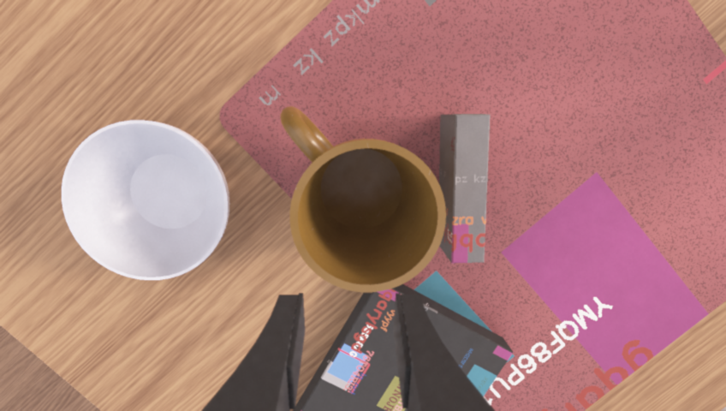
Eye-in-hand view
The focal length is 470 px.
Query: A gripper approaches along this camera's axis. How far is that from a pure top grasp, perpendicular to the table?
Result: 12 degrees
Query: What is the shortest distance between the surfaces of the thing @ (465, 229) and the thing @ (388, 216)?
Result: 0.6 inches
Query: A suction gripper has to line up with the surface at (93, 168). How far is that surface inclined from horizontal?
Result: 62 degrees
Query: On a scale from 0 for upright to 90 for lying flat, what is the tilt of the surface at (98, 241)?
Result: 16 degrees
